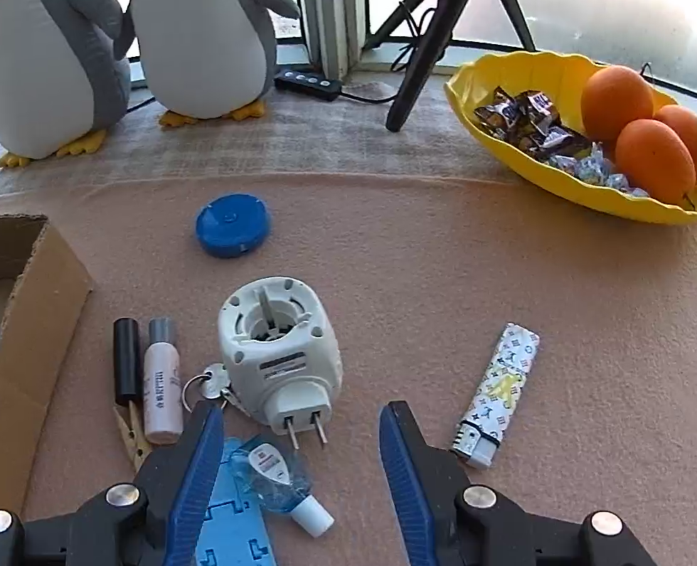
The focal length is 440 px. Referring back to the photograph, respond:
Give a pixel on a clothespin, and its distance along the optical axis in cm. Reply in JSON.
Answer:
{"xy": [131, 435], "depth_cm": 19.7}

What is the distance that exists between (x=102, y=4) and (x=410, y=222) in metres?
0.333

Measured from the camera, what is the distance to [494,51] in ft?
1.365

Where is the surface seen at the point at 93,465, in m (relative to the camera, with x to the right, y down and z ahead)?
(-0.136, 0.099, 0.194)

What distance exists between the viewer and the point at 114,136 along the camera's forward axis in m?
0.381

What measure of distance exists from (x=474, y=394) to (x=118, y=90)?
40.3 cm

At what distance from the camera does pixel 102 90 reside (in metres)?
0.344

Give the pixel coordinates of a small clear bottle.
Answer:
(281,478)

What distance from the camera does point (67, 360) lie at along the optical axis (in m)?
0.232

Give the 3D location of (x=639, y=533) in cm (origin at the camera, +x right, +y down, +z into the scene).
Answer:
(15.9, 12.8, 16.7)

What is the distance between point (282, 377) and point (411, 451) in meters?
0.101

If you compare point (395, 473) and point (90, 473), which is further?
point (90, 473)

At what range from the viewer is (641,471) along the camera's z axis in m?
0.187

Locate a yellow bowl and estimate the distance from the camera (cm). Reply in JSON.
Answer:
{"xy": [597, 204], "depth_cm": 25.8}

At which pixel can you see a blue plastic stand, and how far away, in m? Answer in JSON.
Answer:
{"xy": [235, 552], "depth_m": 0.168}

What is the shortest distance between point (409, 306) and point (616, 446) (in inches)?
5.80

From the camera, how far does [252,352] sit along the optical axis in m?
0.180

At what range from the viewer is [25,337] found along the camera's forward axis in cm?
18.8

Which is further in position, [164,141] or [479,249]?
[164,141]

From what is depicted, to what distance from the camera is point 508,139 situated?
30.9 centimetres

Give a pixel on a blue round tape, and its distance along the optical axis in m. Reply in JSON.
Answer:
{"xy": [232, 225], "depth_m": 0.276}

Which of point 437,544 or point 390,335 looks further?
point 390,335

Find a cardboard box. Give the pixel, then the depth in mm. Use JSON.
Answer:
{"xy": [43, 375], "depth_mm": 203}
